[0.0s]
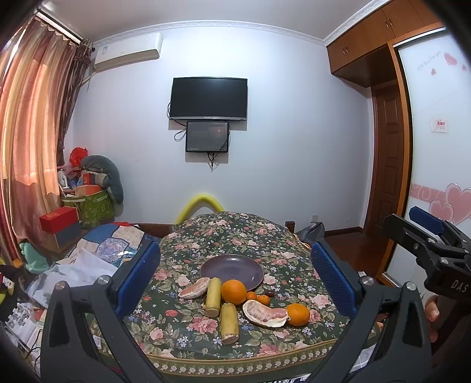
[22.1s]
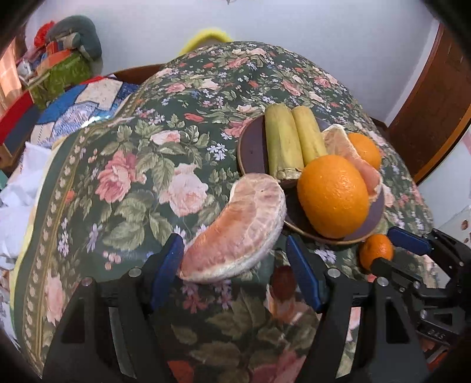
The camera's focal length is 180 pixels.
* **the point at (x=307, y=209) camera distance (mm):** 121
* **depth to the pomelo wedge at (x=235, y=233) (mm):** 116
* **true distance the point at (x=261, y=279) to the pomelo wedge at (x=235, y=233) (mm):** 44
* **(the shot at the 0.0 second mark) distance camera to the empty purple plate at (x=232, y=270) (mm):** 546
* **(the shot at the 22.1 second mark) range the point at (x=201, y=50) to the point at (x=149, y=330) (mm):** 662
